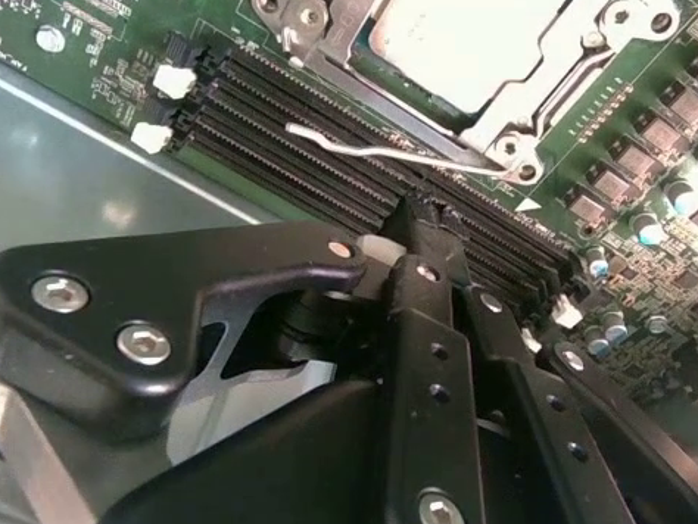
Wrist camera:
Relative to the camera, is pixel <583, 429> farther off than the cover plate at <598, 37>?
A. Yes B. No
B
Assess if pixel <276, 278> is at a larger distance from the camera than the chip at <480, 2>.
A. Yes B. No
B
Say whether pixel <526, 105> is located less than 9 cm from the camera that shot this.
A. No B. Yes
A
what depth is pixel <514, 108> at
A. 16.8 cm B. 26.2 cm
A
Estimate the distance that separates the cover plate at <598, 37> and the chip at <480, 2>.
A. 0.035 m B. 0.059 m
A
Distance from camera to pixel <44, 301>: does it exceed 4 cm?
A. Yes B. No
A
